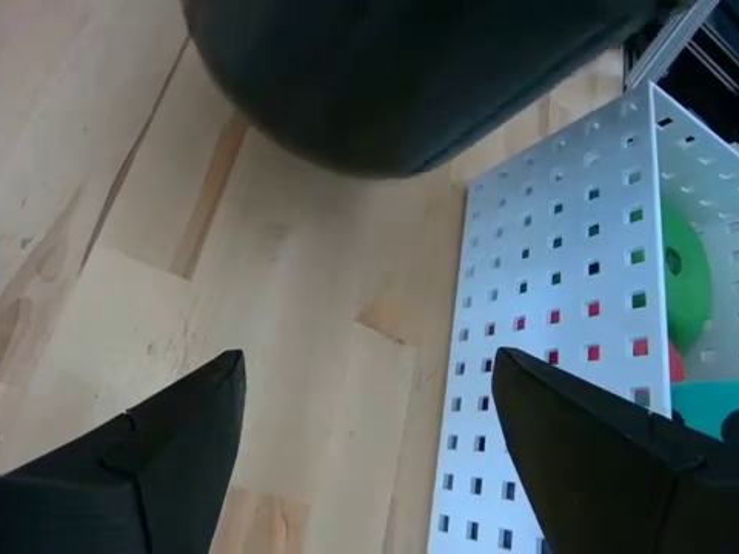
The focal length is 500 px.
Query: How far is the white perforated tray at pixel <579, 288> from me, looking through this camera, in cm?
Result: 23.7 centimetres
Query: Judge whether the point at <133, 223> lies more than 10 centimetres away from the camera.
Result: yep
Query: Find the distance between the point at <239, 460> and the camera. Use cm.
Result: 21.6 centimetres
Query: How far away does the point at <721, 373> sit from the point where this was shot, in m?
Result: 0.304 metres
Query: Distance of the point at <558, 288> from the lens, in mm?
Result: 247 millimetres
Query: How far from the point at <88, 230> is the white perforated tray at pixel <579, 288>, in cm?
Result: 22.0 centimetres
